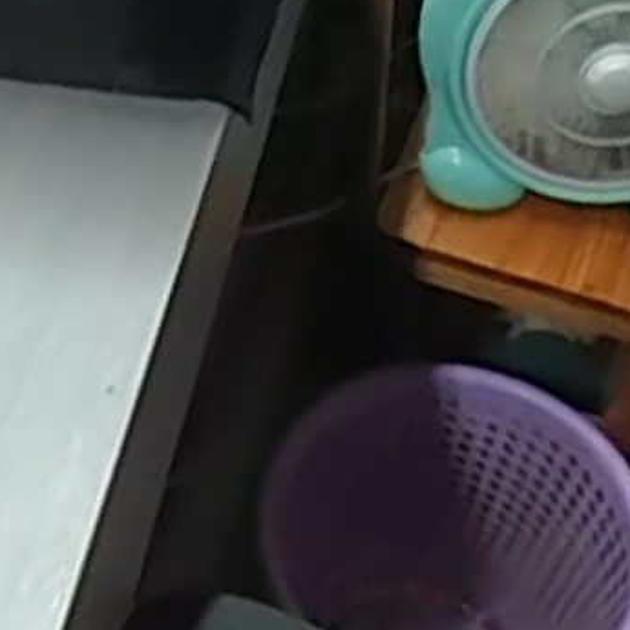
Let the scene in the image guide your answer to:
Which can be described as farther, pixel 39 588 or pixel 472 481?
pixel 472 481

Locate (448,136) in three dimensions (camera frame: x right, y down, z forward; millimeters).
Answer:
(88, -119, 947)

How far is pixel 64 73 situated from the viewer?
0.593 metres

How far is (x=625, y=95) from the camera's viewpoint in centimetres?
89.4

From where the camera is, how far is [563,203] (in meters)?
0.973

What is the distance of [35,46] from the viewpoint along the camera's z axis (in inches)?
22.92

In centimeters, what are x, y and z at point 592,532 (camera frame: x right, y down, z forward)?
(20.9, 16.4, 110.7)

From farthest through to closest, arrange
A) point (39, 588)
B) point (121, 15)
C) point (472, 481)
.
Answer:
point (472, 481) → point (121, 15) → point (39, 588)

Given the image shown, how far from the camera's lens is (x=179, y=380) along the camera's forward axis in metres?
0.653

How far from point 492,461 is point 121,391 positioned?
25.38 inches

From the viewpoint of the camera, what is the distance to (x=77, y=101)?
0.595 m

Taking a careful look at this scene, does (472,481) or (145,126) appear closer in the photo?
(145,126)

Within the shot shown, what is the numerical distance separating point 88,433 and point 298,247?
728 mm

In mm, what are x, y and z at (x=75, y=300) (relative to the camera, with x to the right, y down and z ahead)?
(-92, -6, 542)

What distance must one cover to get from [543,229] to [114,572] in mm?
459

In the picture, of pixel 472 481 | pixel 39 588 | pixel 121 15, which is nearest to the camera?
pixel 39 588

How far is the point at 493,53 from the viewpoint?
2.920ft

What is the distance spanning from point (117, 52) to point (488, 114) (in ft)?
1.296

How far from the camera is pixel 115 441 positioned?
505 mm

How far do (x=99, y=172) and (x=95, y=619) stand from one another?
189 millimetres

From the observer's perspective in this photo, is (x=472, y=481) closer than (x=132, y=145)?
No

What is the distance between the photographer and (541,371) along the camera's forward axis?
1.340 meters
